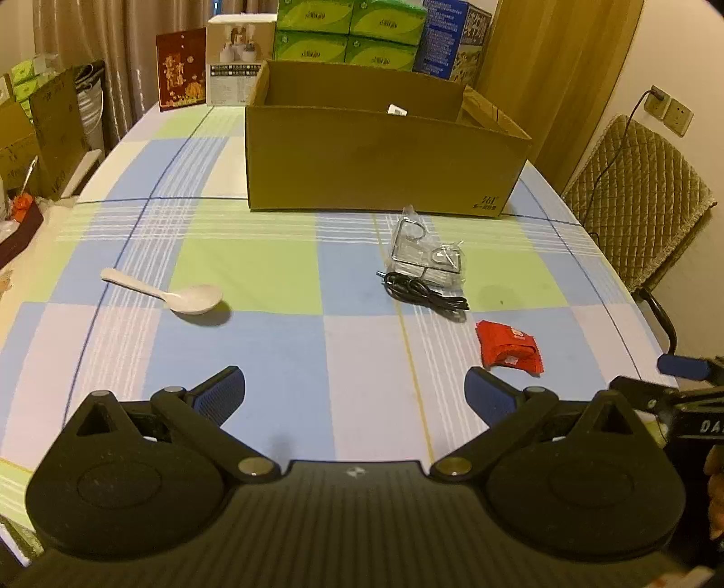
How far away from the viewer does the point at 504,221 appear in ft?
1.446

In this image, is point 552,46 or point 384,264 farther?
point 552,46

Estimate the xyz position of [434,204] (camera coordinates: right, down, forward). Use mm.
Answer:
(99, -102, 405)

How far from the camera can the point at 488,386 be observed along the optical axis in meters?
0.113

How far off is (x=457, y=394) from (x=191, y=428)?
0.231 m

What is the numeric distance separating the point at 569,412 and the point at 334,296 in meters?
0.246

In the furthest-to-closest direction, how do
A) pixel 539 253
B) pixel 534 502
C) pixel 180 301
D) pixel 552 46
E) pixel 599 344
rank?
pixel 552 46 → pixel 539 253 → pixel 599 344 → pixel 180 301 → pixel 534 502

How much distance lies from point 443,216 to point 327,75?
0.903 feet

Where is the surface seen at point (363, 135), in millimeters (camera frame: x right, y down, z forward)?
(9, -152, 317)

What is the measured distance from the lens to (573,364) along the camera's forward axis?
0.961 ft

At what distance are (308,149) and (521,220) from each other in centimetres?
32.3

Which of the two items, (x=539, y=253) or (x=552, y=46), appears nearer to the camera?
(x=539, y=253)

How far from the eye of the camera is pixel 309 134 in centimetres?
30.7

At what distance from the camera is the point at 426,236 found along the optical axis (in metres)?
0.387

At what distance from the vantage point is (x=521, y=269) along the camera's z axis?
37.8 centimetres

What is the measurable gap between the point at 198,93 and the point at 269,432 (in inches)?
24.88

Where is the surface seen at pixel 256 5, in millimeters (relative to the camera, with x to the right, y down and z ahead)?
(-415, -1187, 1003)

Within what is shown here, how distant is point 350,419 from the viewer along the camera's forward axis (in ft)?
0.767

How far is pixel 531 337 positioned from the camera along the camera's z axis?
0.285m

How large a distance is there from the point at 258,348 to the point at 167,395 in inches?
6.94

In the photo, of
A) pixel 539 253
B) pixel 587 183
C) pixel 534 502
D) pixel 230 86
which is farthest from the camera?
pixel 587 183

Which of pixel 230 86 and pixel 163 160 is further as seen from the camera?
pixel 230 86

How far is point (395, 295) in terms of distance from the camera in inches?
12.45
